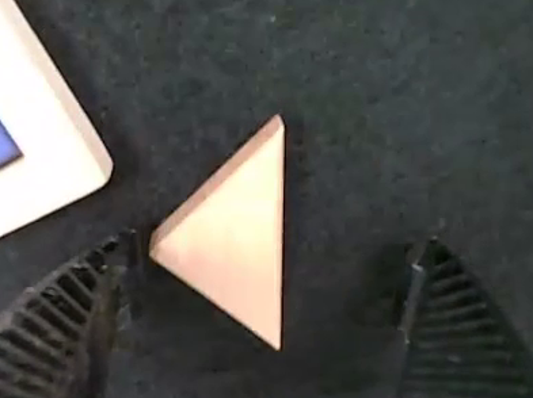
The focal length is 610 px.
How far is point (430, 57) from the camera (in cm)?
11.6
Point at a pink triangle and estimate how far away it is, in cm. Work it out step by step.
Pixel: (235, 241)
Edges: (155, 230), (284, 232)
Apparent size = √((284 - 155)² + (232 - 230)²) = 129 px
Physical size ≈ 2.6 cm
Depth = focal length × physical size / apparent size = 610 × 2.6 / 129 = 12.3 cm
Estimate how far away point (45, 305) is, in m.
0.11
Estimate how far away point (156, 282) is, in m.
0.14
